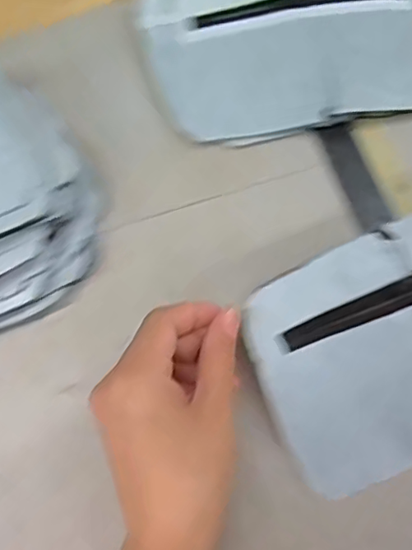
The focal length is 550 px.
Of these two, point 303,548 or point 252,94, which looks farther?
point 252,94

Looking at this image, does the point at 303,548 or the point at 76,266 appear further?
the point at 76,266

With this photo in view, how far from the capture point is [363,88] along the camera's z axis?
1.245ft

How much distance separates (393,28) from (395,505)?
0.317 metres

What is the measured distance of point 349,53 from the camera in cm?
37.9

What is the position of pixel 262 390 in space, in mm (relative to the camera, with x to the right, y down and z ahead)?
(33, 67, 318)

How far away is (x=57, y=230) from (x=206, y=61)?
0.162 metres

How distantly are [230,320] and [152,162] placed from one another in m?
0.149

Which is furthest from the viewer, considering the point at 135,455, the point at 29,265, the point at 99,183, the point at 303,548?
the point at 99,183

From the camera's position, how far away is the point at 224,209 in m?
0.375

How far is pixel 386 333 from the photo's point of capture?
31.3 centimetres

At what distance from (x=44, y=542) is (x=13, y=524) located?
0.021m

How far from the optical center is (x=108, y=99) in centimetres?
39.0

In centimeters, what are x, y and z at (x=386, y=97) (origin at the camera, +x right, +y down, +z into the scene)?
(12.7, -12.5, 38.4)

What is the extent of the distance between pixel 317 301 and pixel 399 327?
0.159ft

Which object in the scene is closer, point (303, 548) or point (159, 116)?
point (303, 548)

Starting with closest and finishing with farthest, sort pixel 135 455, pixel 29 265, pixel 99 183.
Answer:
pixel 135 455 → pixel 29 265 → pixel 99 183

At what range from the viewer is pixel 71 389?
13.35 inches

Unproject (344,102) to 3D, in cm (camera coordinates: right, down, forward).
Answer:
(9.6, -11.9, 37.8)

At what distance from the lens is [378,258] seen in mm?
326

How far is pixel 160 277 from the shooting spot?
37.0 centimetres

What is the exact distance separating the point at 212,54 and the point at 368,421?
0.266m

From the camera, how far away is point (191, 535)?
0.236 m
